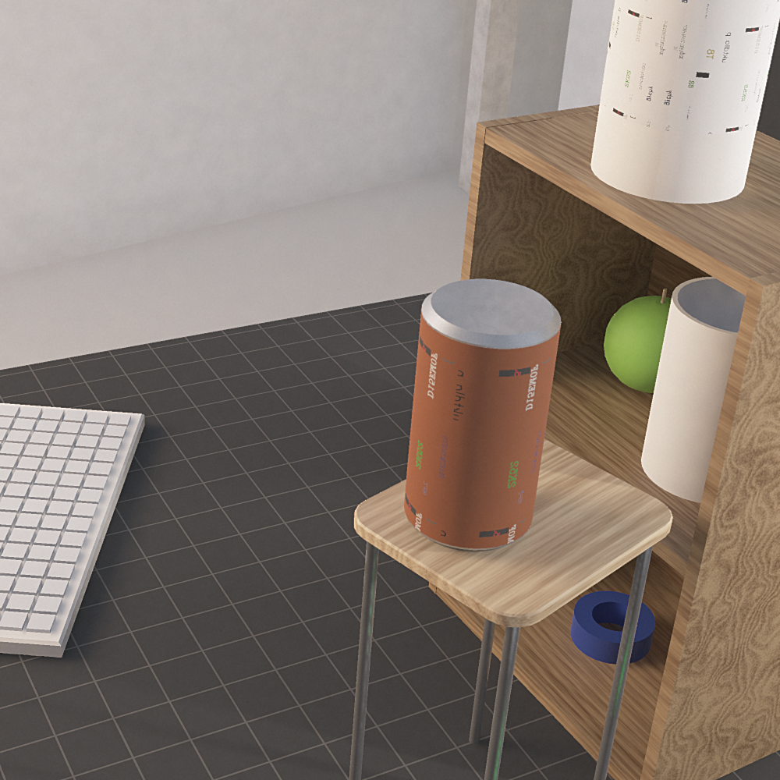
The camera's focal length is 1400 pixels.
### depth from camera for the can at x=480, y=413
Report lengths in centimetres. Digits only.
64.7

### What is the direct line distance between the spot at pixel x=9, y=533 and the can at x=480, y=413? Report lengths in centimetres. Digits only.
51.6

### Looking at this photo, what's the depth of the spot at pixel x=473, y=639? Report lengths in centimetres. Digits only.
99.0

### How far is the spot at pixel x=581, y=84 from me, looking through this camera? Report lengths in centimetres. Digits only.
321.0

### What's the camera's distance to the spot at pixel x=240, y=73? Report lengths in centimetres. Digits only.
373.3

